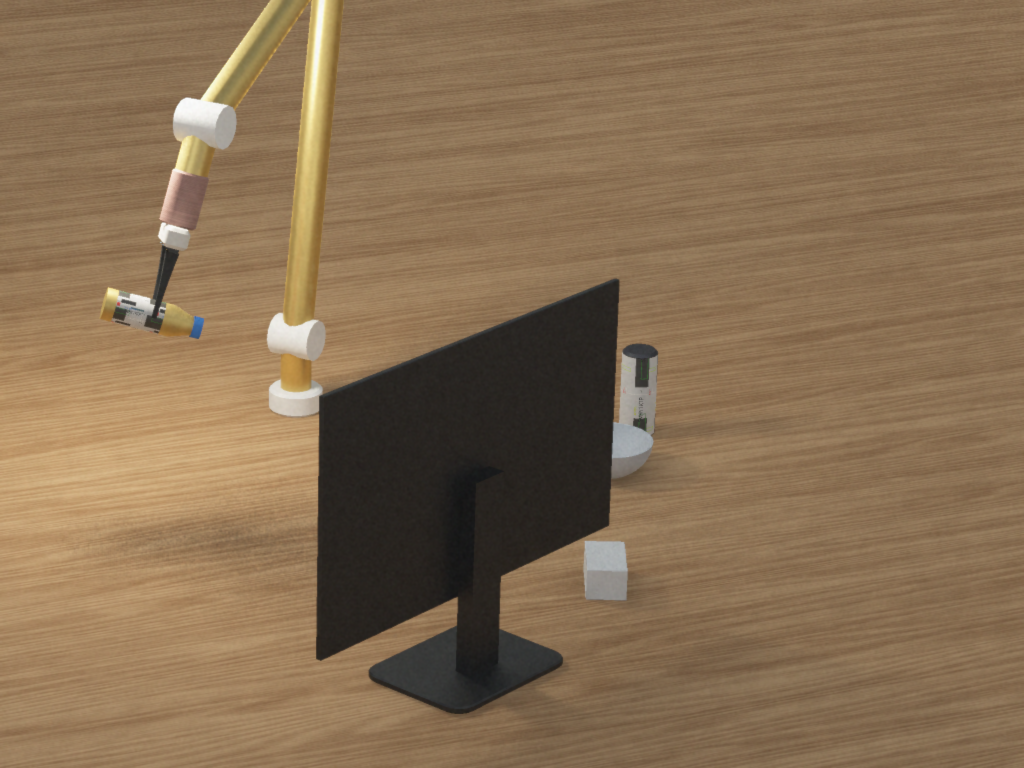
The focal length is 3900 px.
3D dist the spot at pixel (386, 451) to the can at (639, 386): 1.0 m
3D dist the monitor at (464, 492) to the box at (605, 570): 0.4 m
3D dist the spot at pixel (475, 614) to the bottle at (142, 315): 0.7 m
